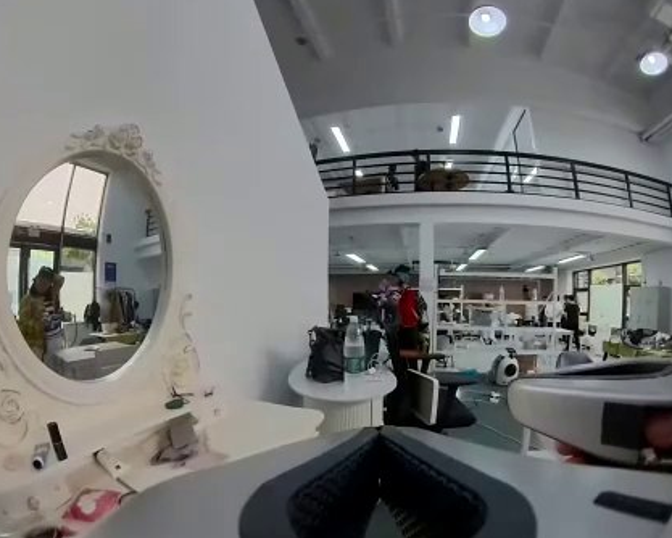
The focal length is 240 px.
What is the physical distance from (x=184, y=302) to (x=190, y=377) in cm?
24.3

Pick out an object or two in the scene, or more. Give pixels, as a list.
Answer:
- oval mirror [81, 266]

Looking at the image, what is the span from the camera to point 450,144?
5232 millimetres

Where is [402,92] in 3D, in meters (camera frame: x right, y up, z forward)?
(1.059, 3.221, 3.909)

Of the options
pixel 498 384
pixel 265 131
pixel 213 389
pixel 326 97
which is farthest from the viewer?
pixel 326 97

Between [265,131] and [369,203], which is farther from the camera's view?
[369,203]

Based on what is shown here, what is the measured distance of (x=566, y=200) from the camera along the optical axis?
275.9 centimetres

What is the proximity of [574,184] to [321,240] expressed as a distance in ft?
14.003

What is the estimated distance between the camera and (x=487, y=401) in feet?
6.787

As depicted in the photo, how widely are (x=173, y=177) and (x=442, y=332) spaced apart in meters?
3.874

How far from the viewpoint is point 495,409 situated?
1.866m

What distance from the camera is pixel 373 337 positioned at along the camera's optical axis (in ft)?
4.117

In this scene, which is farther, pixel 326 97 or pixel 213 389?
pixel 326 97

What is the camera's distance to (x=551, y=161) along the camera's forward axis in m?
3.105

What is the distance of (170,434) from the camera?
1.632 feet

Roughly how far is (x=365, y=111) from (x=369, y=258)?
10.363 feet

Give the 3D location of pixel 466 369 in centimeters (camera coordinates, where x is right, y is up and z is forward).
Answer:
(204.4, -156.1, 324.9)

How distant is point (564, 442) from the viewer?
2.20 inches
